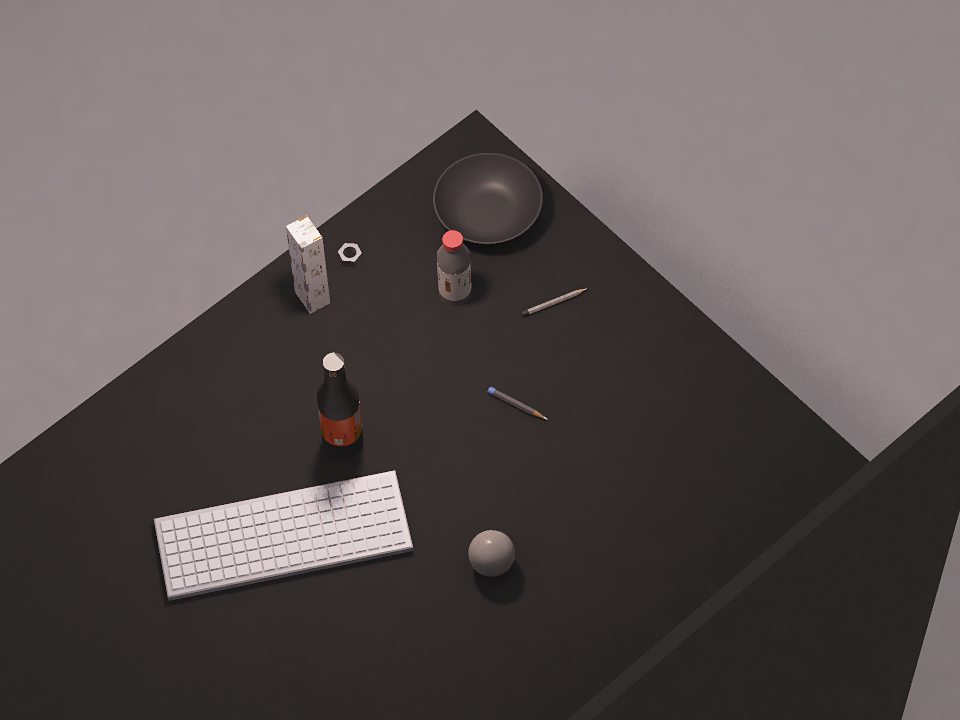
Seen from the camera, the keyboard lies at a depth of 13 feet.
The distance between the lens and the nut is 14 feet.
